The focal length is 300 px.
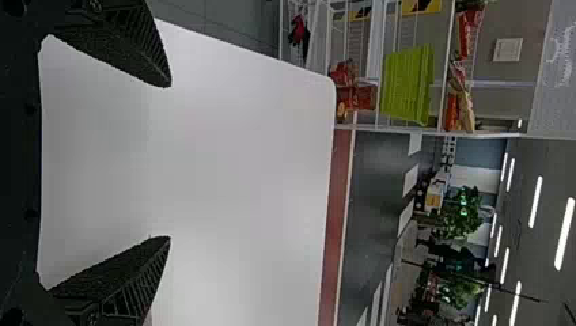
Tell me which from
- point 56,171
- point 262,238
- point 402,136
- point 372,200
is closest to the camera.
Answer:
point 56,171

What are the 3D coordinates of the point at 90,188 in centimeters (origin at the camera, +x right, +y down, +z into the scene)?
(-14.2, 1.9, 20.9)

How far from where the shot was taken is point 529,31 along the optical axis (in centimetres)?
160.1

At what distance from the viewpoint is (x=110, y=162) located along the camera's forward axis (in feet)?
0.719

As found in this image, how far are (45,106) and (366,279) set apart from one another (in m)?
4.674

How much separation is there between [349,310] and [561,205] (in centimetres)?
453.5

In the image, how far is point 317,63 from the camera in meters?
1.848

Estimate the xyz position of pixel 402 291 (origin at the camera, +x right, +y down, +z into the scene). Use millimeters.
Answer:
(2798, 3168, 7137)

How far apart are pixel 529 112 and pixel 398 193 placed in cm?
418.6

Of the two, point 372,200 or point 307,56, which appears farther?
point 372,200

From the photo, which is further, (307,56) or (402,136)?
(402,136)

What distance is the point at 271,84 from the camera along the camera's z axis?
1.240ft

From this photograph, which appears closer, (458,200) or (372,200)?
(372,200)

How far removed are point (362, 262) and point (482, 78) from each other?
116.24 inches

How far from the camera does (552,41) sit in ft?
3.987

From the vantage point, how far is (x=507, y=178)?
30.523 ft

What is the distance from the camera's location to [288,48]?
170.5cm

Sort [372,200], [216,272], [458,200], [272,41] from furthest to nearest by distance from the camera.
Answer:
[458,200]
[372,200]
[272,41]
[216,272]

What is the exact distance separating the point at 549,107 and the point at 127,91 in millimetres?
1623

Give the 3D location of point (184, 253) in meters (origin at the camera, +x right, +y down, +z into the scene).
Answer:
(-0.104, 0.091, 0.292)

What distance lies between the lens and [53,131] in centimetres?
18.6

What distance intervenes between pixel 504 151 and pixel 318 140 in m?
12.089

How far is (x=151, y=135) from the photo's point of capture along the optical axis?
0.803ft
